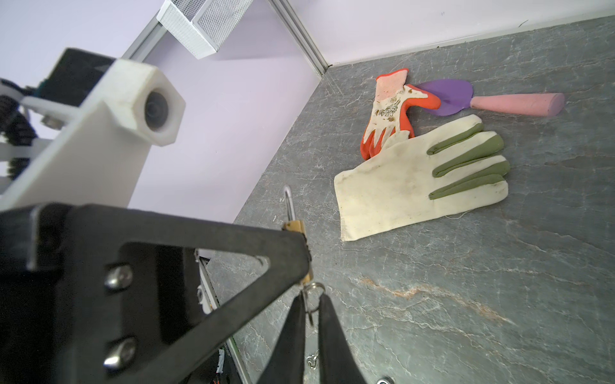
Question: If a vertical crop line were drawn between the cream glove at [434, 175] and the pink handle, which side, right or left, should you keep to retain the pink handle?
Answer: Right

Question: After rotating the picture half a turn, is the pink handle on the left or right of the cream glove at [434, 175]?
Answer: Left

Question: If the gripper swept sideways toward the orange glove at [398, 96], which of its sides, right or left, would the gripper reach last, as seen from the camera?
Answer: Right

Question: Suppose a person claims the pink handle is farther from the lens than the orange glove at [398, 96]. Is that person right or wrong?
Answer: Wrong

